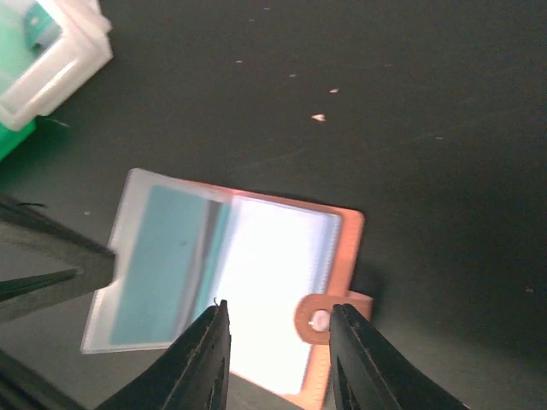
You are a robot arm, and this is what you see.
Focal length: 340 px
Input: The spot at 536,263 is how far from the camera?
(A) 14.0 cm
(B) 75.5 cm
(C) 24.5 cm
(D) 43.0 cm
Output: (A) 14.0 cm
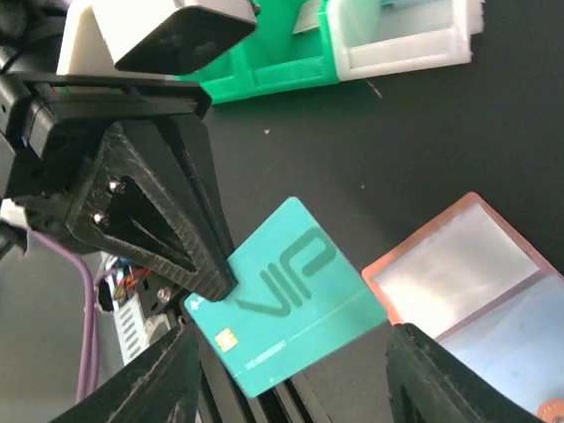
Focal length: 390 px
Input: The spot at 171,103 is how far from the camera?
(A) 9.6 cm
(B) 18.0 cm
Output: (B) 18.0 cm
